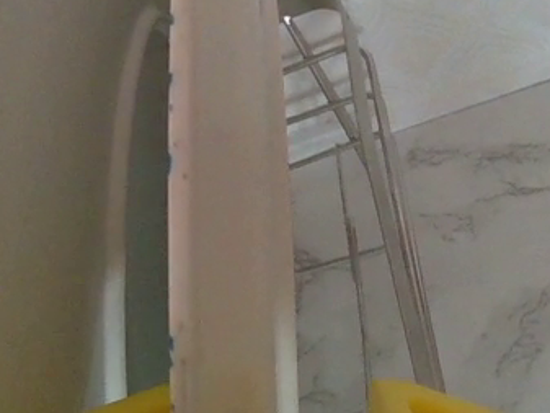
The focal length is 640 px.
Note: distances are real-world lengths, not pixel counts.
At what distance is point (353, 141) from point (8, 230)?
0.256 metres

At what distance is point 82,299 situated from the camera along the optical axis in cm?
9.9

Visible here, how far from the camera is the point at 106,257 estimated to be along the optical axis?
107 millimetres

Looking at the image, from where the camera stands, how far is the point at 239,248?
0.249 ft

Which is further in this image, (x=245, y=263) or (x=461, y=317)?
(x=461, y=317)

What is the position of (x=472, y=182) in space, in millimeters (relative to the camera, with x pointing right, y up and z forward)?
(96, 12, 310)

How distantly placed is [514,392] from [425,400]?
0.652ft

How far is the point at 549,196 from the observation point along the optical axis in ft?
0.944

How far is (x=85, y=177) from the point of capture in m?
0.104

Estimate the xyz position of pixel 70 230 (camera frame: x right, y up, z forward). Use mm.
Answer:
(-31, -4, 98)

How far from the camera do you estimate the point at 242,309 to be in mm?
74

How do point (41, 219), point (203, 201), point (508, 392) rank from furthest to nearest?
point (508, 392) → point (41, 219) → point (203, 201)

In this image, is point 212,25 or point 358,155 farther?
point 358,155

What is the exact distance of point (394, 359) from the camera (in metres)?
0.289

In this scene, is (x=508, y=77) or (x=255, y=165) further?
(x=508, y=77)

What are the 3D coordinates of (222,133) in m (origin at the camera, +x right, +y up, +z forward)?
(-0.006, 0.009, 0.076)

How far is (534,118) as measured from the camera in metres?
0.309

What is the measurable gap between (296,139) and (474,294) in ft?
0.395

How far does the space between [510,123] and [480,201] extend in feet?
0.146

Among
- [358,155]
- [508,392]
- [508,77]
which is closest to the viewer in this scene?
[508,392]

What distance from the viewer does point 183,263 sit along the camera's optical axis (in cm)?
6.6

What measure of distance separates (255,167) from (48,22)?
0.143 feet

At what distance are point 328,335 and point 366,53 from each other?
0.440ft
